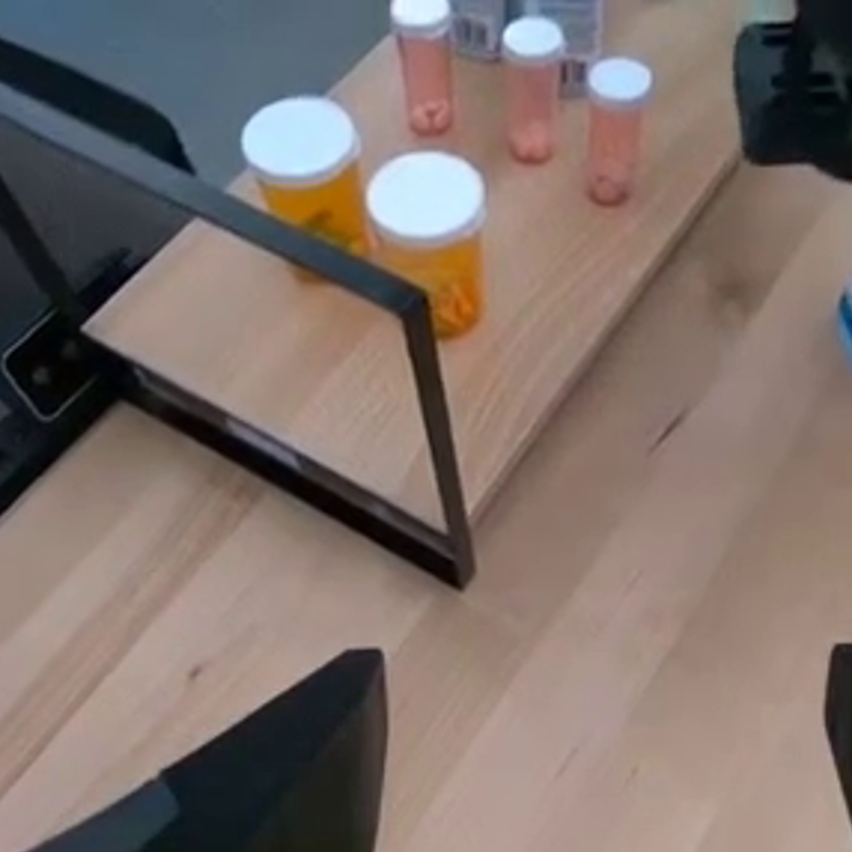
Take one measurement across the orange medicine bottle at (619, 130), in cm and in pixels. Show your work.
Real size ≈ 6.3 cm
Edge pixels: (619, 58), (619, 201)
Size in the image = 201 - 58 = 143 px
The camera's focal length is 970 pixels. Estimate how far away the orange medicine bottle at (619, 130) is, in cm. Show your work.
Depth = focal length · real size / size in the image = 970 · 6.3 / 143 = 42.7 cm
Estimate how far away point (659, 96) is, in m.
0.495
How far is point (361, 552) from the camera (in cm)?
42.5
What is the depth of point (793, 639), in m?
0.405
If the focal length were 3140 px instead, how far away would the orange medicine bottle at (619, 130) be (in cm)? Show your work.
Depth = focal length · real size / size in the image = 3140 · 6.3 / 143 = 138.3 cm
